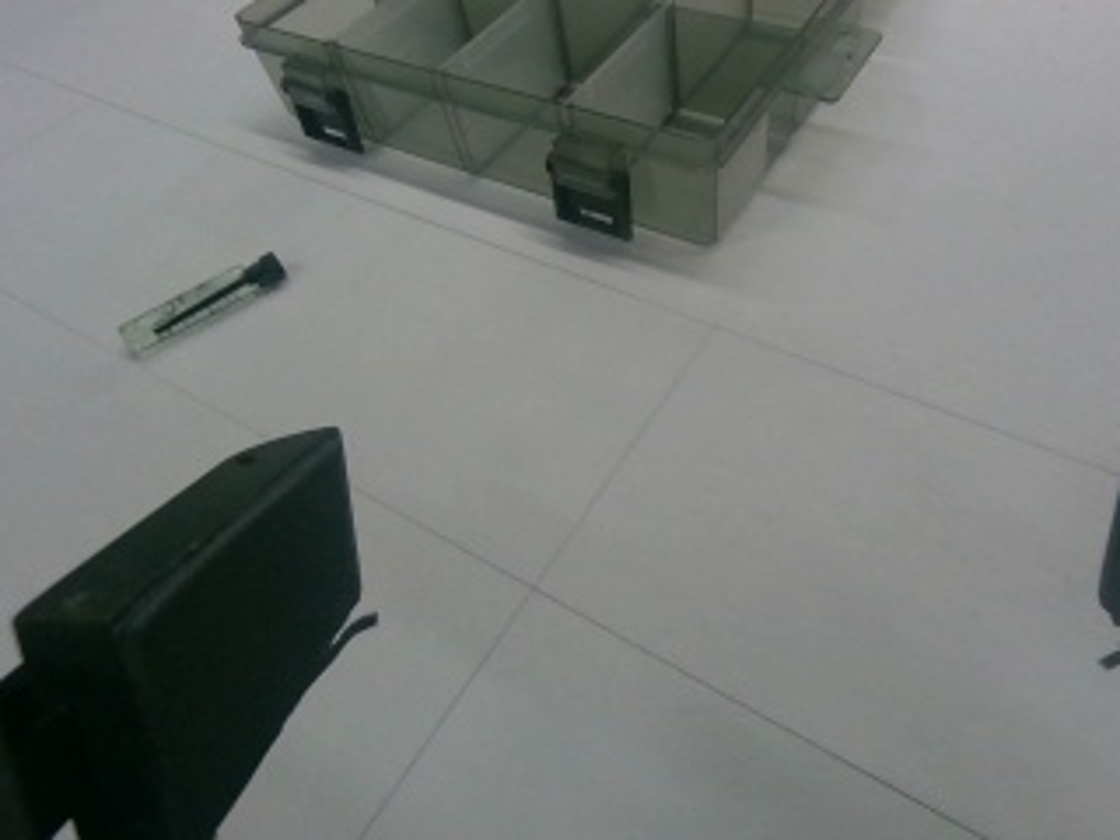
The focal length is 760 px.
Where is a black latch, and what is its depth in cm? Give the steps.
Location: (586, 162)
Opposite edges: (589, 141), (589, 225)
Apparent size = 225 − 141 = 84 px
True size ≈ 2.7 cm
Depth = focal length × true size / apparent size = 760 × 2.7 / 84 = 24.4 cm
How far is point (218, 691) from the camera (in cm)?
6.5
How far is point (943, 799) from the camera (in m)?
0.15
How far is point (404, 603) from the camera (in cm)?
18.6
